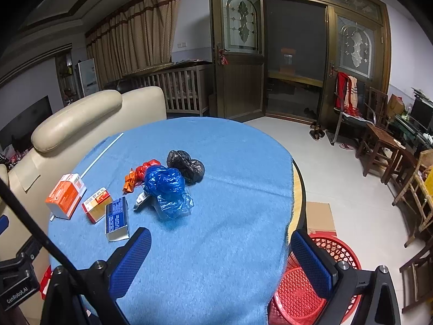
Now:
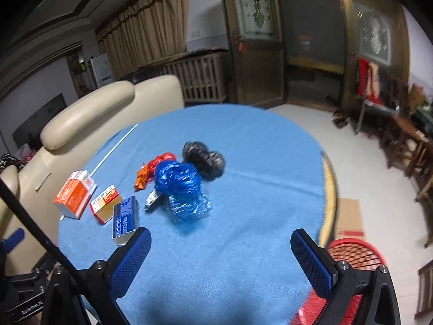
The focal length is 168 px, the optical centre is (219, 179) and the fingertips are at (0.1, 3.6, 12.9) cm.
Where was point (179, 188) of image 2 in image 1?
[167, 188]
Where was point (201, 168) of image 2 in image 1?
[184, 174]
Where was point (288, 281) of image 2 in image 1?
[261, 267]
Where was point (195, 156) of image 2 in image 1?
[178, 163]
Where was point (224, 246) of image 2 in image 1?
[204, 239]
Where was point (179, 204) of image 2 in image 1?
[166, 203]
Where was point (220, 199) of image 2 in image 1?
[200, 201]
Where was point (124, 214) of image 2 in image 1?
[116, 212]
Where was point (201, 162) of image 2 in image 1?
[183, 168]
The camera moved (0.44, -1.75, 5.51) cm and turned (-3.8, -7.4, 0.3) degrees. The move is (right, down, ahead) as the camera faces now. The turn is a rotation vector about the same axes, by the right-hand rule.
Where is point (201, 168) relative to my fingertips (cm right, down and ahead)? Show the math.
In image 1: (184, 174)
Lens distortion: small
Without the rotation = (184, 174) rotated by (3.8, 7.4, -0.3) degrees = (206, 163)
Disparity in x = 206 - 201 = 5 px, too small to triangulate
Estimated depth ≈ 37.7 cm
Right of the camera ≈ -4.1 cm
Down from the camera ≈ -2.3 cm
From the fingertips = (right, down, depth) - fingertips = (-4.1, -2.3, 37.7) - (0.1, 3.6, 12.9) = (-4.2, -5.9, 24.8) cm
Would closing now pinch that exact spot? no
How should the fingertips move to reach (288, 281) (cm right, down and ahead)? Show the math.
In image 1: (261, 267)
Lens distortion: too large to triangulate
Estimated depth ≈ 20.8 cm
Right of the camera ≈ 10.5 cm
Down from the camera ≈ 15.6 cm
From the fingertips = (right, down, depth) - fingertips = (10.5, 15.6, 20.8) - (0.1, 3.6, 12.9) = (10.4, 12.0, 7.9) cm
Would closing now pinch that exact spot? no
